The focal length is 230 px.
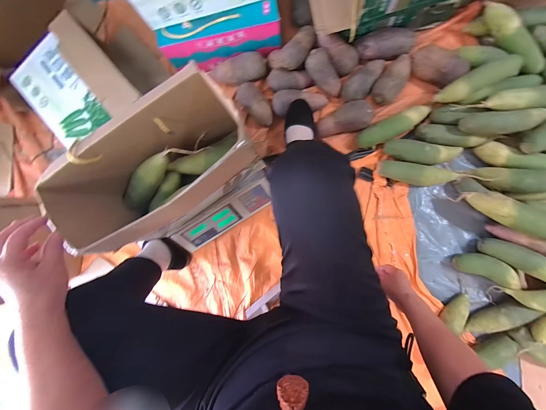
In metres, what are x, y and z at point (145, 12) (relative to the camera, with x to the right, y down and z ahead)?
(-0.319, -0.481, 0.576)

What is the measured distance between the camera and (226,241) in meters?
0.736

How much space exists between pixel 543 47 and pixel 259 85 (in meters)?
0.776

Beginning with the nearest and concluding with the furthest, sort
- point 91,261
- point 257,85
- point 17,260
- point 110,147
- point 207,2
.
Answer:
point 17,260, point 110,147, point 207,2, point 257,85, point 91,261

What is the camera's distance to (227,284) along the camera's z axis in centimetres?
73.7

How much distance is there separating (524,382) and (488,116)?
0.736 m

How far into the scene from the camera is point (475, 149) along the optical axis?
0.646 m

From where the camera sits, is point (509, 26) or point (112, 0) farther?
point (112, 0)

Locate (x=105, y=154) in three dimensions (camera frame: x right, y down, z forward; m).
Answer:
(-0.301, -0.091, 0.414)

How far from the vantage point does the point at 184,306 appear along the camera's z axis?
29.75 inches

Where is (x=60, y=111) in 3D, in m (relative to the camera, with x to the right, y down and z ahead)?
(-0.608, -0.267, 0.660)

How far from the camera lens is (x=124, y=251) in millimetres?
813

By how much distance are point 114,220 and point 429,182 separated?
2.665 ft

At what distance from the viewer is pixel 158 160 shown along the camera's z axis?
0.475 m

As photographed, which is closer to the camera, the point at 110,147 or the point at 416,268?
the point at 110,147

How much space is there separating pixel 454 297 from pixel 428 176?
0.357 m

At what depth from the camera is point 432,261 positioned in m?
0.679

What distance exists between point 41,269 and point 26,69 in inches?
29.33

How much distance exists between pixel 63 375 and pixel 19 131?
98.8 cm

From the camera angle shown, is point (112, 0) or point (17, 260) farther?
point (112, 0)

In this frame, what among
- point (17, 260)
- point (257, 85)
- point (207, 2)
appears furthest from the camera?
point (257, 85)

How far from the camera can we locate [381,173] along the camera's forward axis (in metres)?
0.673

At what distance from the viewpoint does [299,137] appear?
0.640m
